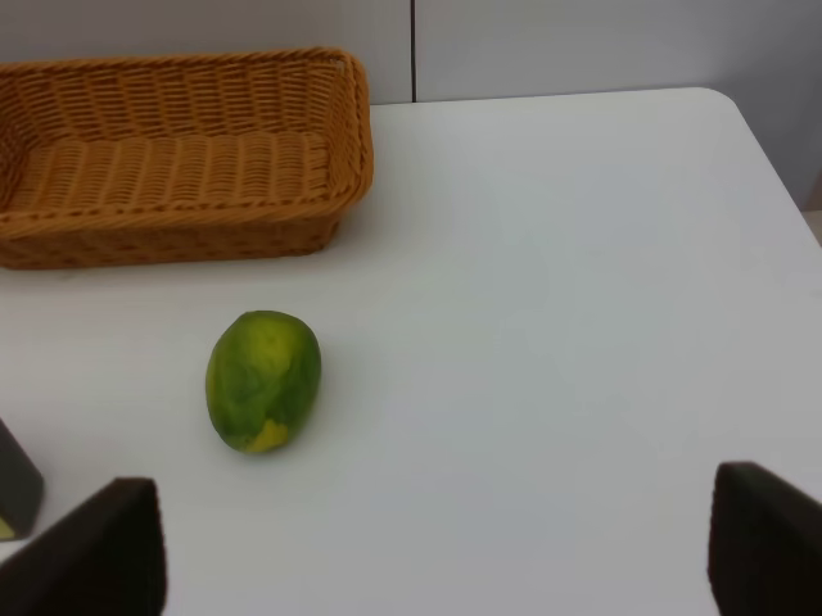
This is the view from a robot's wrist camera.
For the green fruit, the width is six centimetres.
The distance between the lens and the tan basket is sixty-two centimetres.
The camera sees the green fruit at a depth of forty-one centimetres.
